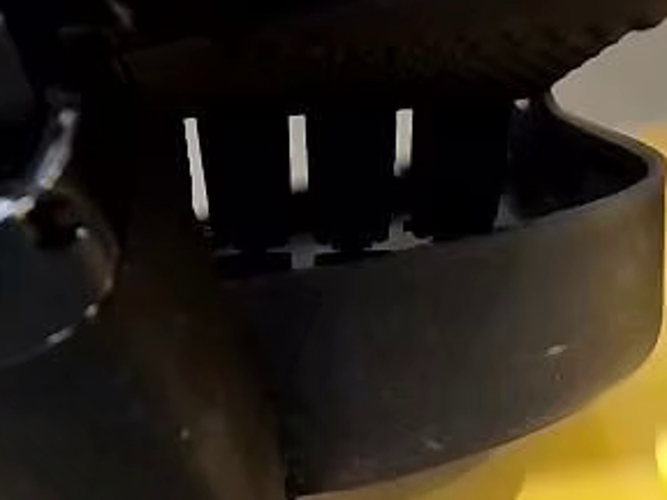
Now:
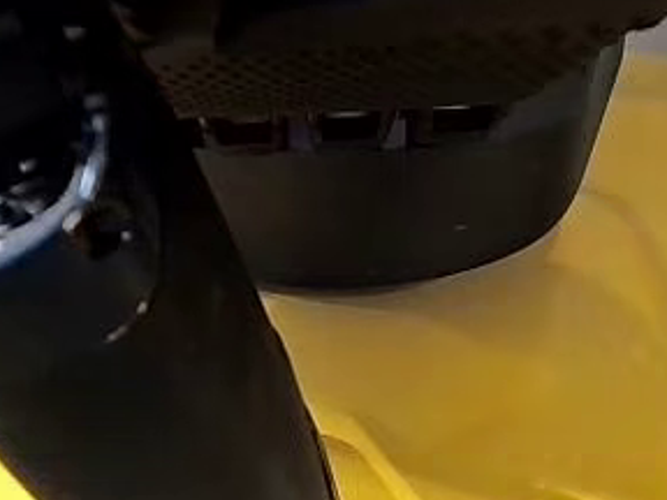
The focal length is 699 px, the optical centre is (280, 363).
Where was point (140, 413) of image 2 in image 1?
on the gripper
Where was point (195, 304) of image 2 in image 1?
on the gripper
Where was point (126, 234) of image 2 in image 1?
on the gripper
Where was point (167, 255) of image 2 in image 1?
on the gripper
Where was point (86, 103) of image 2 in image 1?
on the gripper
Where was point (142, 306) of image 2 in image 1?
on the gripper
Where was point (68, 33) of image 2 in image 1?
on the gripper
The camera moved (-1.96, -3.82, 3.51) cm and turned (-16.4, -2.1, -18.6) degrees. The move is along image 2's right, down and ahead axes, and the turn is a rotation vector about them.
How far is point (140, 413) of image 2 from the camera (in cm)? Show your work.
In image 1: it moves with the camera, so can't triangulate
Depth: about 6.2 cm
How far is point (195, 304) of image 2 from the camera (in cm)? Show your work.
In image 1: it moves with the camera, so can't triangulate
Depth: about 6.4 cm
